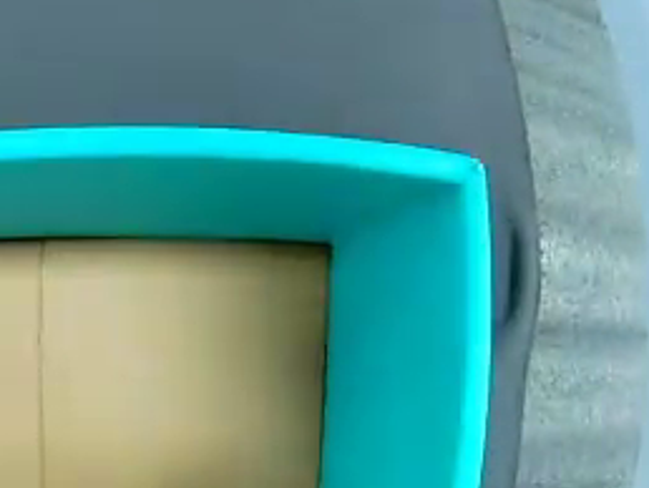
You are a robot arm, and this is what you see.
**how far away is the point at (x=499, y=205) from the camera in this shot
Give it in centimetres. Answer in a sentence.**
Its depth is about 32 cm.

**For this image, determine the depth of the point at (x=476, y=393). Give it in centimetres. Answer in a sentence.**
I'd say 14 cm.

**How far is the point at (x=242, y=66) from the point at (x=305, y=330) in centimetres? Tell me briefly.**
15 cm

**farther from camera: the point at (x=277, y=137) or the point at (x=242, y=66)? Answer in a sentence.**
The point at (x=242, y=66), it's more distant.

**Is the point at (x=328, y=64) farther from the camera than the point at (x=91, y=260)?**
yes

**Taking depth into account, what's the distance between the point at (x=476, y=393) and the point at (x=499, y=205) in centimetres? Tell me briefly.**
Somewhere around 20 cm.

